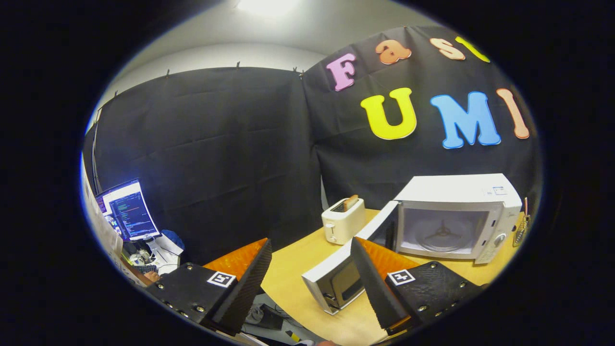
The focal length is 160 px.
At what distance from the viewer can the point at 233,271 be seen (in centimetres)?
7.7

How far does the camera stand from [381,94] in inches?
27.94

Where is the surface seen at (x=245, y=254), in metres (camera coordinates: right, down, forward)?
(-0.052, 0.068, 0.103)

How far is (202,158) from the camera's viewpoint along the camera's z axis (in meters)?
0.73

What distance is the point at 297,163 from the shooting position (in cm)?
107.2

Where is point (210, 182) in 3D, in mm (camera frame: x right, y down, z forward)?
(-569, 24, 758)

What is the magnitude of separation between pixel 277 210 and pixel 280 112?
77.2 centimetres

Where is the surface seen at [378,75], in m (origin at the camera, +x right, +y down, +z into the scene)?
(0.393, -0.696, 0.667)

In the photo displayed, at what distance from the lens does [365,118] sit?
0.84 meters

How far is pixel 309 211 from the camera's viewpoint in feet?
3.65

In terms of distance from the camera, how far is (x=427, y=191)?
1.199ft

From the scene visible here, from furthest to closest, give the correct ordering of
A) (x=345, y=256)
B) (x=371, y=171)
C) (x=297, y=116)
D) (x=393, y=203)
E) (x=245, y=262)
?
(x=297, y=116)
(x=371, y=171)
(x=393, y=203)
(x=345, y=256)
(x=245, y=262)

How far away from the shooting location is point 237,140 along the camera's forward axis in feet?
2.78

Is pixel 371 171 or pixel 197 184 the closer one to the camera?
pixel 197 184

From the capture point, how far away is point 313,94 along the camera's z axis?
1089 millimetres

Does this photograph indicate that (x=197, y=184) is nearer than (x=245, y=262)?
No

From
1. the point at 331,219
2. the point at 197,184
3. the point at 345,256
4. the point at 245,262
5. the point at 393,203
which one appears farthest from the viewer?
the point at 197,184

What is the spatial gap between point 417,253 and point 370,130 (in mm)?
761

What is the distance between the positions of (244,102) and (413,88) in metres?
1.01

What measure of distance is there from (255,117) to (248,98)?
18.1 centimetres

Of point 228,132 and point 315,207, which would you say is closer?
point 228,132

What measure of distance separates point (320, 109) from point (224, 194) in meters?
0.94

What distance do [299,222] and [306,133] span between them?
2.409ft
